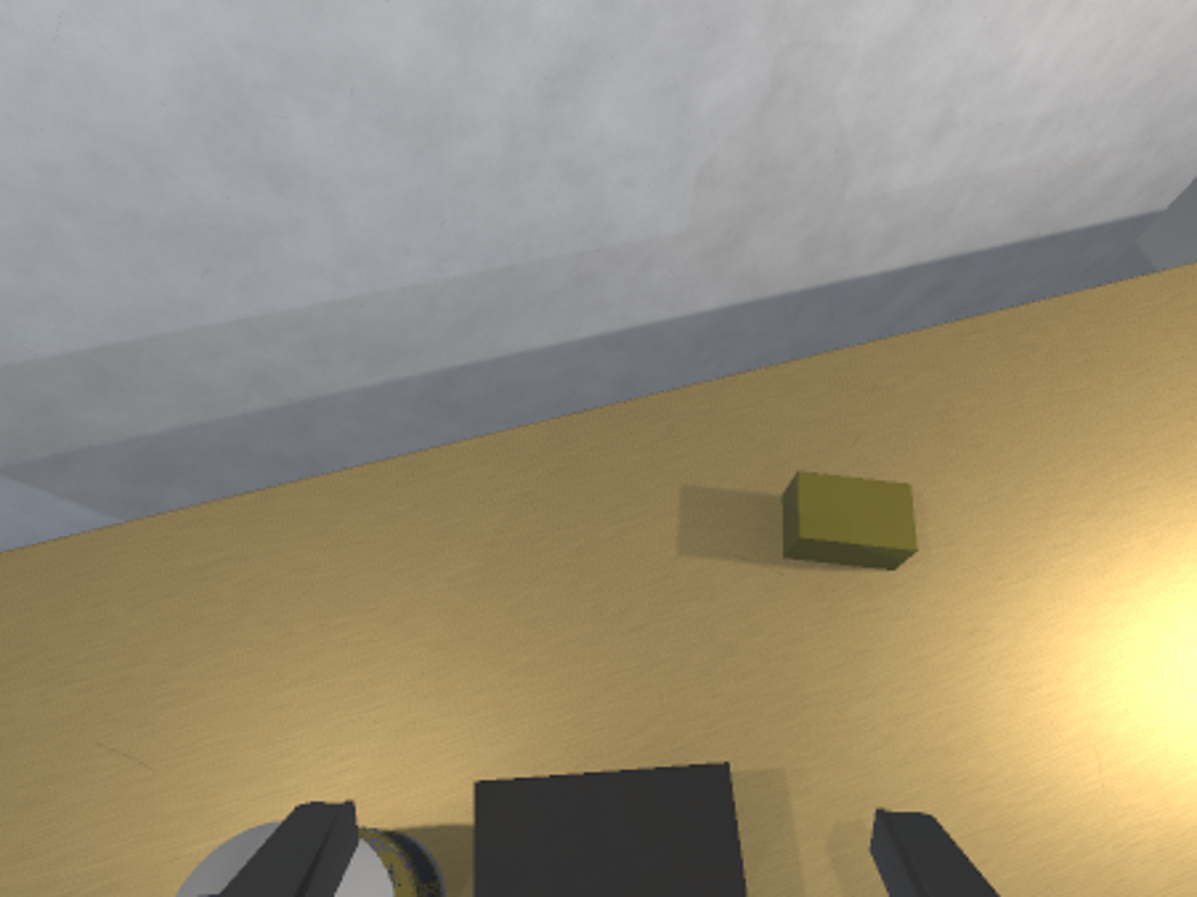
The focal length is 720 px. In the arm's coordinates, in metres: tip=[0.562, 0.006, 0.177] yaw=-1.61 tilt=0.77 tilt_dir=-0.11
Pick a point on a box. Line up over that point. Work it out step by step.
Box: at (606, 885)
Going straight down, the gripper lands at: (578, 840)
Offset right in the image ≈ 0.012 m
Offset up in the image ≈ -0.017 m
Image right, in the arm's axes = (cos(yaw), sin(yaw)) = (cos(-1.61), sin(-1.61)) = (-0.039, -0.999)
Image up, in the arm's axes = (-sin(yaw), cos(yaw)) = (0.999, -0.039)
Move = offset right × image right + offset up × image up = 0.012 × (-0.039, -0.999) + (-0.017) × (0.999, -0.039) = (-0.017, -0.011) m
Goal = tip + move = (0.562, 0.006) + (-0.017, -0.011) = (0.545, -0.005) m
Length of the move = √((-0.017)² + (-0.011)²) = 0.02025 m
Lined up before the move (within 0.02 m)? 0.02025 ≥ 0.02, so no
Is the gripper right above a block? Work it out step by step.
Block: at (847, 521)
Going straight down, the gripper lands at: (578, 840)
Offset right in the image ≈ 0.155 m
Offset up in the image ≈ 0.175 m
Image right, in the arm's axes = (cos(yaw), sin(yaw)) = (cos(-1.61), sin(-1.61)) = (-0.039, -0.999)
Image up, in the arm's axes = (-sin(yaw), cos(yaw)) = (0.999, -0.039)
Move = offset right × image right + offset up × image up = 0.155 × (-0.039, -0.999) + 0.175 × (0.999, -0.039) = (0.169, -0.162) m
Goal = tip + move = (0.562, 0.006) + (0.169, -0.162) = (0.731, -0.156) m
Length of the move = √(0.169² + (-0.162)²) = 0.234 m
Lined up (within 0.02 m)? 0.234 ≥ 0.02, so no
